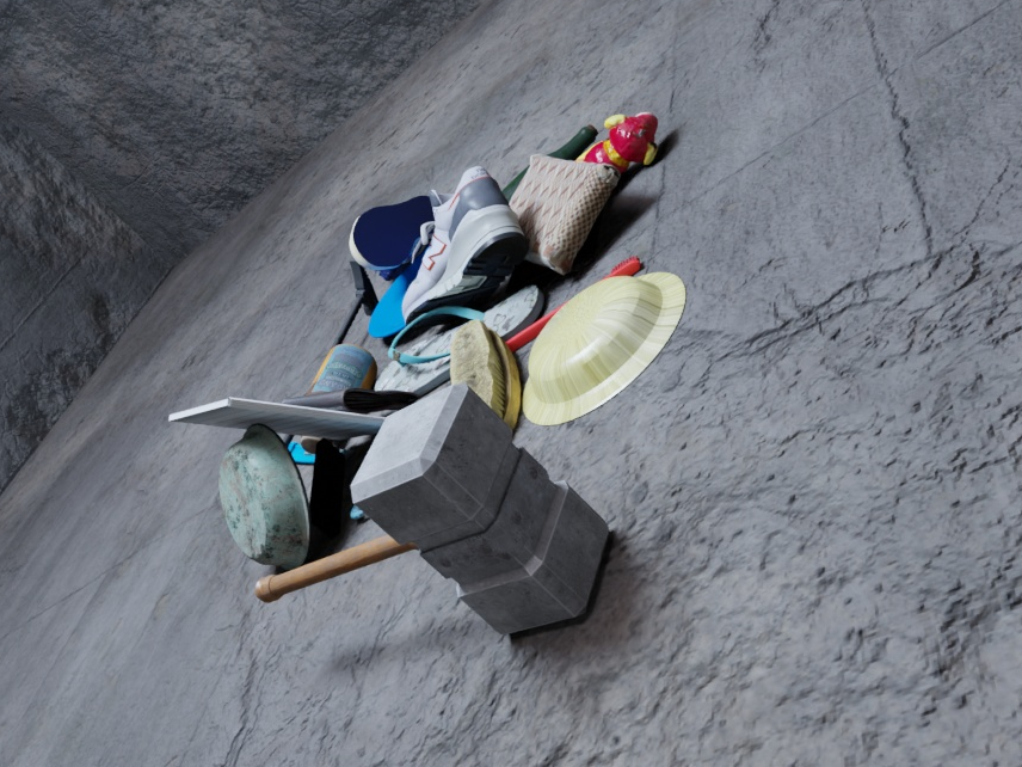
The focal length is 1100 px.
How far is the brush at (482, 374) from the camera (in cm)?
106.5
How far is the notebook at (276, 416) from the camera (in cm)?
115.4
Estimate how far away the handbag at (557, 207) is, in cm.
121.1
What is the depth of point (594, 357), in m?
0.967
